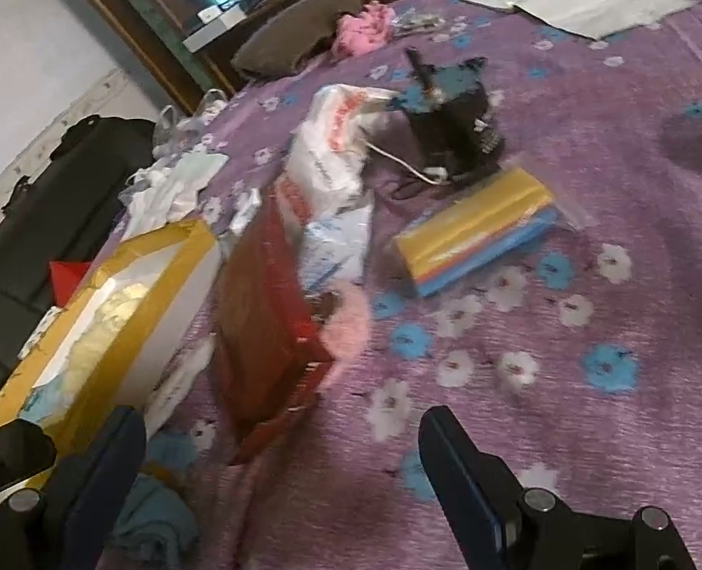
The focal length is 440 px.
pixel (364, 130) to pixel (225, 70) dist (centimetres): 140.2
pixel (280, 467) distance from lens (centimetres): 18.6
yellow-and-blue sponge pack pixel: (478, 229)
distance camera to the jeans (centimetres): not in the image
